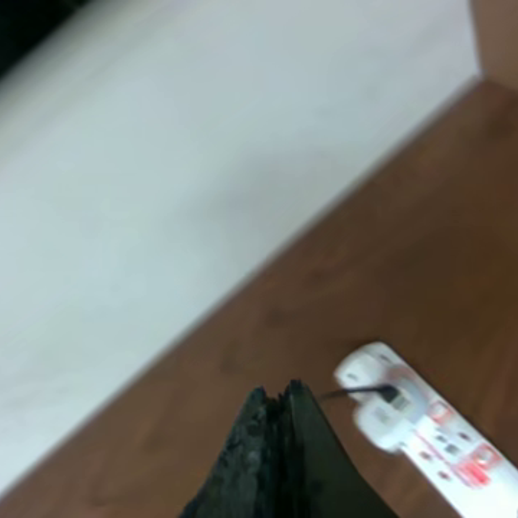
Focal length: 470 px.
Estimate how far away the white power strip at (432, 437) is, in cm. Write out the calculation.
Actual span ≈ 6.5 cm
Opposite edges: (411, 460), (457, 412)
Apparent span = √((457 − 411)² + (460 − 412)²) = 66 px
Depth = focal length × actual span ÷ apparent span = 470 × 6.5 ÷ 66 = 46.3 cm
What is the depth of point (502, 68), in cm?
64.0
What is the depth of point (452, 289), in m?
0.547
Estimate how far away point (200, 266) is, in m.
0.613
